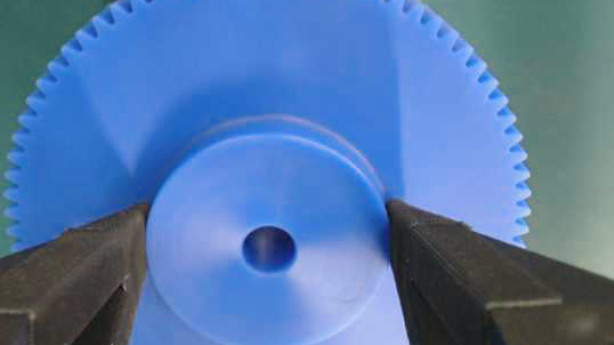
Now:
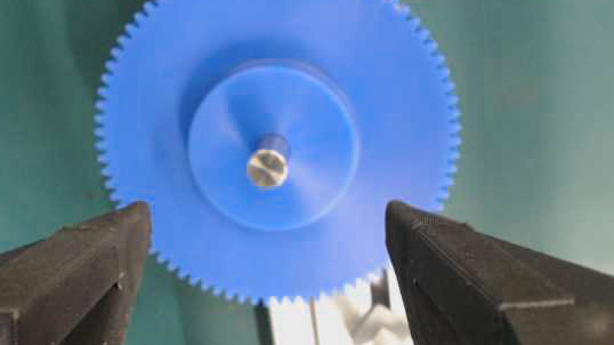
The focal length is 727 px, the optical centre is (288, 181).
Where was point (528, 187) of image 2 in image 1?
[562, 208]
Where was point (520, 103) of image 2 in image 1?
[557, 117]
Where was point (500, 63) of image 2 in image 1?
[536, 74]
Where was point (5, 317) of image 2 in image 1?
on the gripper
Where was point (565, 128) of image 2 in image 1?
[605, 145]
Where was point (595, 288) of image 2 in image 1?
on the gripper
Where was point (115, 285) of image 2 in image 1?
on the gripper
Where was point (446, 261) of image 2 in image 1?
on the gripper
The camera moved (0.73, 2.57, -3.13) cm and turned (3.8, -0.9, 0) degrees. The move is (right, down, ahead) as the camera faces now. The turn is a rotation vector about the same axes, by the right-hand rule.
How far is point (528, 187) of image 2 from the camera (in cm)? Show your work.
Same point in image 1: (562, 208)
Lens distortion: small
Without the rotation = (562, 208) rotated by (-3.8, 0.9, 0) degrees = (576, 257)
Shift in y = 257 − 187 = 70 px
Pixels from centre = 257 − 181 = 76 px
Depth = (focal length × move down − pixels from centre × move ahead) ÷ shift = (727 × 2.57 − 76 × (-3.13)) ÷ 70 = (1868.39 − (-237.88)) ÷ 70 = 2106.27 ÷ 70 = 30.1 cm
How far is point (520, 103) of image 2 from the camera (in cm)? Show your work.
Same point in image 1: (557, 117)
Lens distortion: small
Without the rotation = (557, 117) rotated by (-3.8, 0.9, 0) degrees = (569, 165)
Shift in y = 165 − 103 = 62 px
Pixels from centre = 165 − 181 = -16 px
Depth = (focal length × move down − pixels from centre × move ahead) ÷ shift = (727 × 2.57 − (-16) × (-3.13)) ÷ 62 = (1868.39 − 50.08) ÷ 62 = 1818.31 ÷ 62 = 29.3 cm
